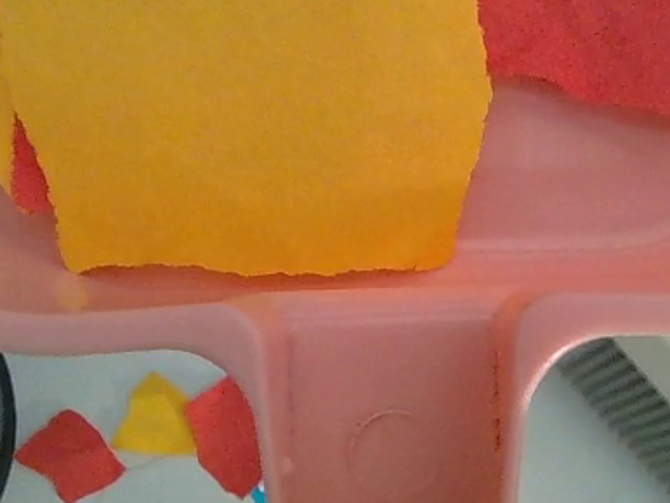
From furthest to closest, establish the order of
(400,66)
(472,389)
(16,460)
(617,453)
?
(617,453) > (16,460) > (400,66) > (472,389)

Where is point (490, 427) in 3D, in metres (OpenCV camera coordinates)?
(0.015, 0.017, 0.064)

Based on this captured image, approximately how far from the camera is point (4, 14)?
0.089 metres

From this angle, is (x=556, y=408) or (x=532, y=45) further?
(x=556, y=408)

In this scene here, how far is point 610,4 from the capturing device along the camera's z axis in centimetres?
8.8

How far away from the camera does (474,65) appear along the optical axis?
0.086 m

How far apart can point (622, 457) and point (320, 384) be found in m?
0.463

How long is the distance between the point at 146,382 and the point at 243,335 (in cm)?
36.7

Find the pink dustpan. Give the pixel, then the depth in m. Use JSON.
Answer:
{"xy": [653, 219], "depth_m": 0.088}

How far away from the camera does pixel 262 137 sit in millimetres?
87

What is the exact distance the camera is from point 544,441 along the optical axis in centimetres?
44.9

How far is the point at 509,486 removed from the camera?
0.208ft

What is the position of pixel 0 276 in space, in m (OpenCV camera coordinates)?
(-0.036, 0.003, 0.076)

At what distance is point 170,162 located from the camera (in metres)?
0.088

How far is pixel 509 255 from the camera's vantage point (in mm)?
87

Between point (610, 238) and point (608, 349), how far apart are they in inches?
16.19

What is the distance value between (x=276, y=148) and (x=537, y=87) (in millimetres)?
36

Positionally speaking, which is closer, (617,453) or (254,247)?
(254,247)
